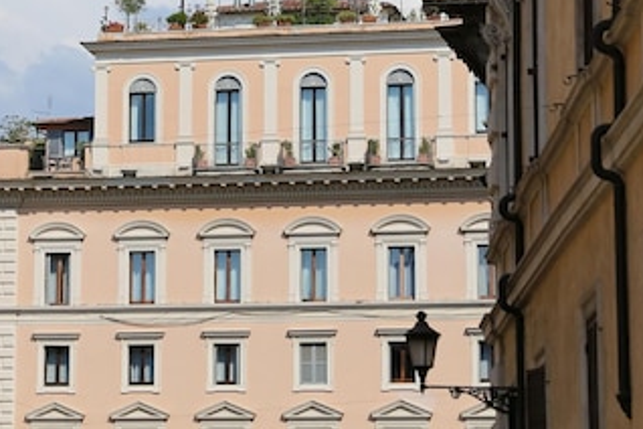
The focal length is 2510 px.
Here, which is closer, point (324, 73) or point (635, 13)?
point (635, 13)

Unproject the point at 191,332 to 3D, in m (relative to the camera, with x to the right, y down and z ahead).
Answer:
(-3.62, 3.28, 69.69)

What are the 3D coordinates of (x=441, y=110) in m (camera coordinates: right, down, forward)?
(3.33, -2.88, 69.77)

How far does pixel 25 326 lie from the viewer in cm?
7072

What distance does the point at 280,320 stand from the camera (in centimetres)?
6955

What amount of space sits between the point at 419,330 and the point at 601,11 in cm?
719

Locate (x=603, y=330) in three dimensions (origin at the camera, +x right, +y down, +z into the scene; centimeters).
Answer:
(200, 83, 1798)

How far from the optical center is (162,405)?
227ft

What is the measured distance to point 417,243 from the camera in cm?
6921

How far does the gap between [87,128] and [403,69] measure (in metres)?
10.2

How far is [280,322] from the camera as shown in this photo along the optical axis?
6955 centimetres

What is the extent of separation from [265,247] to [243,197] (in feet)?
5.11

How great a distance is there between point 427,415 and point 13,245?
12.9m

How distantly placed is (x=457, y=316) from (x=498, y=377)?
1585 inches

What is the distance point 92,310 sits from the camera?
7037 centimetres

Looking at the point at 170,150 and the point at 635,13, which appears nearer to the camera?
the point at 635,13

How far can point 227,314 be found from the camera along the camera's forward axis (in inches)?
2748

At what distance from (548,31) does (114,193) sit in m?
49.1

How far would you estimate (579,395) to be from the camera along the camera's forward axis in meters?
19.7

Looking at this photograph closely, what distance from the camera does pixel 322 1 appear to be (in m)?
73.2
